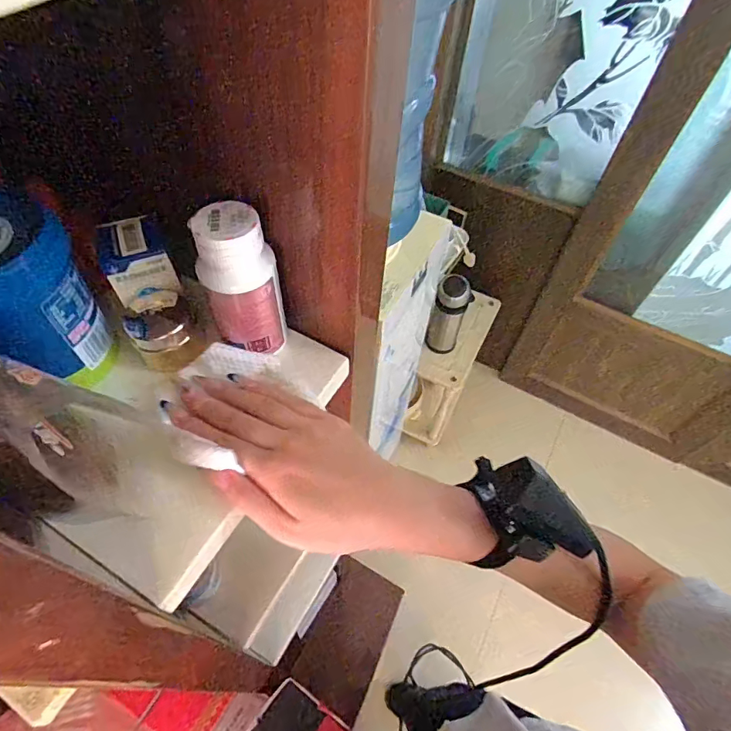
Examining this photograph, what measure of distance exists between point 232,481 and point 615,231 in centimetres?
124.7

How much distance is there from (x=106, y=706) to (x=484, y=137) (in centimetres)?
144.8

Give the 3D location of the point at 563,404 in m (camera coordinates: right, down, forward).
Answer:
(0.751, 0.149, 1.730)

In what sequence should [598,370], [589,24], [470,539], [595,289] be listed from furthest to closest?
[598,370] → [595,289] → [589,24] → [470,539]

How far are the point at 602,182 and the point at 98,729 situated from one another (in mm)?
1468

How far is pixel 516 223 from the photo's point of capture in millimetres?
1374

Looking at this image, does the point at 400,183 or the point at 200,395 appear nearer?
the point at 200,395

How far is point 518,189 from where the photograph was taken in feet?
4.29

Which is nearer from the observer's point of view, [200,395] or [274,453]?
[274,453]

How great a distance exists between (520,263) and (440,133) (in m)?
0.46

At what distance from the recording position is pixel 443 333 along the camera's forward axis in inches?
50.52

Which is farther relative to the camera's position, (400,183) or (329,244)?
(400,183)

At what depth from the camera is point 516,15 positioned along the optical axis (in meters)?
1.05

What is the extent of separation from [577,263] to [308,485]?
1298 millimetres

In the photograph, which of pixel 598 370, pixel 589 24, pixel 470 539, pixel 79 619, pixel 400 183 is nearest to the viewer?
pixel 79 619

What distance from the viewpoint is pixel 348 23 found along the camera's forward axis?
0.26m

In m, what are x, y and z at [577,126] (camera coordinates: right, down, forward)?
(0.524, -0.591, 1.131)

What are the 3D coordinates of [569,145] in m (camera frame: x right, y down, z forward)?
(0.521, -0.560, 1.166)

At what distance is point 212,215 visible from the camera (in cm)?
26.5

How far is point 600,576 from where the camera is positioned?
0.31m

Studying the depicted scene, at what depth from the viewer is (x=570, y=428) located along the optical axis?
65.36 inches

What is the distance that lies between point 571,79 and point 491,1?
25.7cm

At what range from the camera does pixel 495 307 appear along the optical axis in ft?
4.88
